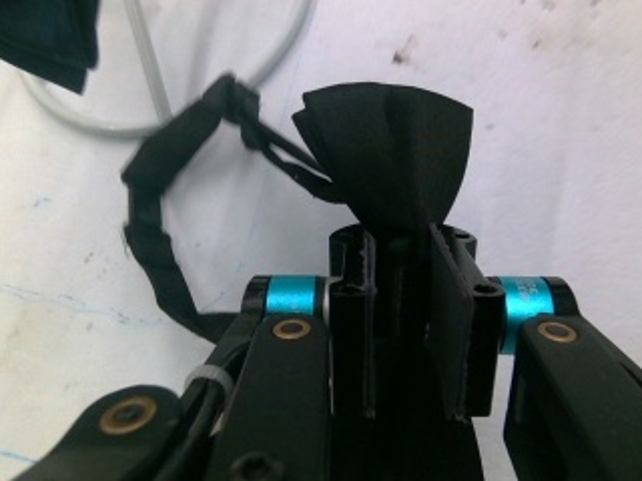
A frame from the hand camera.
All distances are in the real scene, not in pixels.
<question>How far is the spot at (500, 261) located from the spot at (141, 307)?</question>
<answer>About 12.8 centimeters.</answer>
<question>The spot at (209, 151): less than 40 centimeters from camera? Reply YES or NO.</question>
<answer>YES.</answer>
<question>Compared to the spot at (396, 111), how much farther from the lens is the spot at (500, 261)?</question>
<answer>About 5.3 centimeters.</answer>
